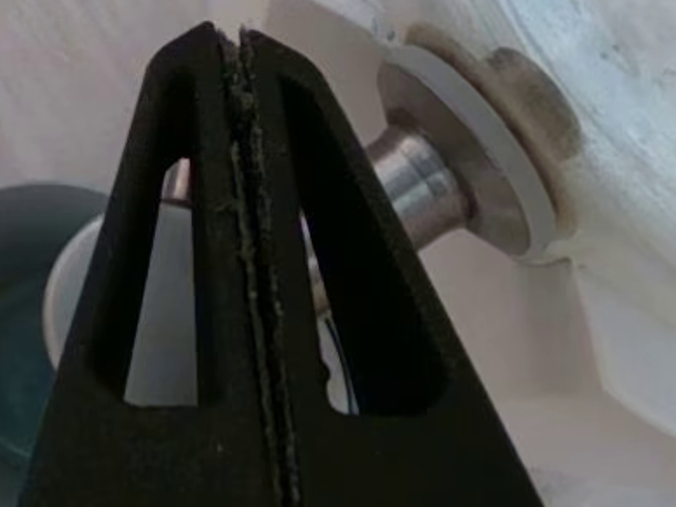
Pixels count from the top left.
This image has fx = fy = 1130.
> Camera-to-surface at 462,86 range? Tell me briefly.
Somewhere near 14.7 centimeters.
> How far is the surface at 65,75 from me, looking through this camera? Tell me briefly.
39.8 centimeters or so.
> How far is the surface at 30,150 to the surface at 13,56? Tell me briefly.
Looks like 3.7 centimeters.
